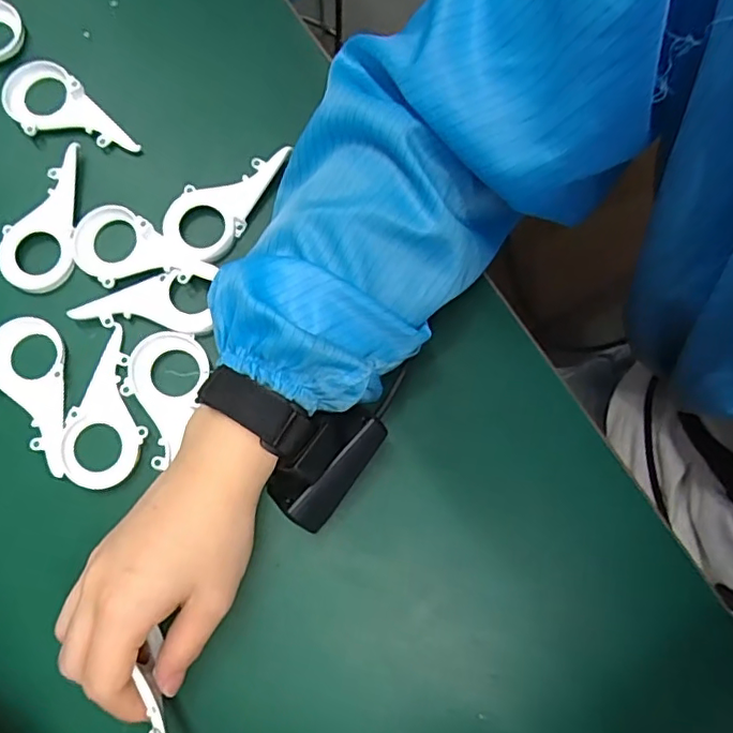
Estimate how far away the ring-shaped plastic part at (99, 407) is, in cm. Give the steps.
Edge pixels: (119, 324), (87, 489)
Actual size ≈ 9.8 cm
Size in pixels = √((119 − 87)² + (489 − 324)²) = 168 px
Focal length ≈ 600 px
Distance = focal length × actual size / size in pixels = 600 × 9.8 / 168 = 35.0 cm
